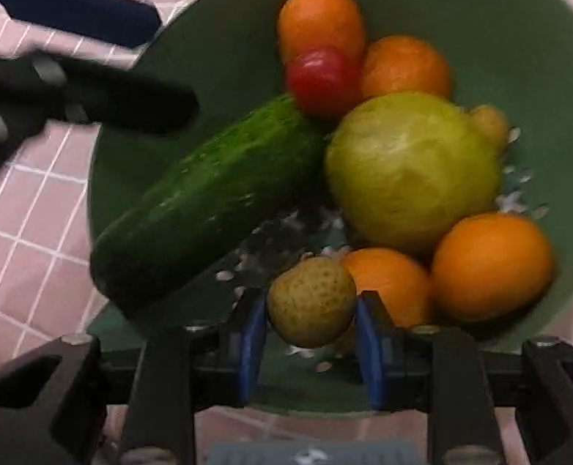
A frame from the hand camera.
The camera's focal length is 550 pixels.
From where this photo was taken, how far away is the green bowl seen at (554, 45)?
~186 millimetres
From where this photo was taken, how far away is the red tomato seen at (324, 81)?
~206 millimetres
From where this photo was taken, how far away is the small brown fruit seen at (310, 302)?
~146 millimetres
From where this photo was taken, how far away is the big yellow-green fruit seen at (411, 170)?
~190 millimetres
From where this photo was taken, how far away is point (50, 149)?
~340 millimetres
